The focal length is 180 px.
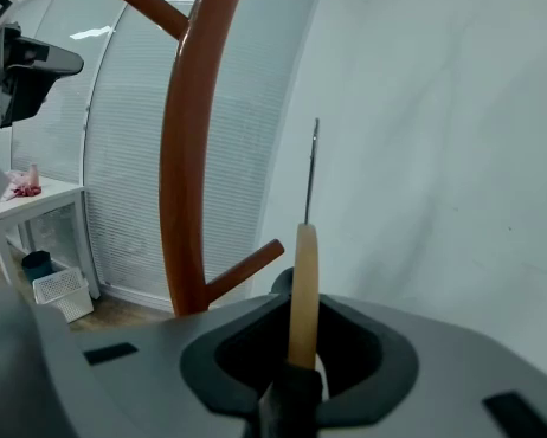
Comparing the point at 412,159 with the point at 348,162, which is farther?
the point at 348,162

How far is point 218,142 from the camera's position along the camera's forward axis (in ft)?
2.240

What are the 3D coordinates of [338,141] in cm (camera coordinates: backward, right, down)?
(-65.9, 25.9, -32.0)

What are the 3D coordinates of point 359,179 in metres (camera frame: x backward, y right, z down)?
(-0.492, 0.259, -0.120)

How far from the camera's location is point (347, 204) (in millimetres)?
542

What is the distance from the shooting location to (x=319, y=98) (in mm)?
620

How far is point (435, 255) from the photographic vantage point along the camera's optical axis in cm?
22.7

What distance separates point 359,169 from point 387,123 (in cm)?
16.2

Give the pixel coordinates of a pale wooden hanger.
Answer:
(302,275)

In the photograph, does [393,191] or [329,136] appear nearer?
[393,191]

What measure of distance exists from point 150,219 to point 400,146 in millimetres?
985

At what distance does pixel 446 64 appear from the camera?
177 mm

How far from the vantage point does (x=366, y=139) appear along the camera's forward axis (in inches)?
18.37

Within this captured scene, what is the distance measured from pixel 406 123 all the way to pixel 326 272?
21.30 inches

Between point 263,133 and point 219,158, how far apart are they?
20.5 centimetres

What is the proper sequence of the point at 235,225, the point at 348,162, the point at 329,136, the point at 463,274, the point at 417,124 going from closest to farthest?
1. the point at 463,274
2. the point at 417,124
3. the point at 348,162
4. the point at 329,136
5. the point at 235,225

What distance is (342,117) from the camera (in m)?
0.633

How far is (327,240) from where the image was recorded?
2.139 feet
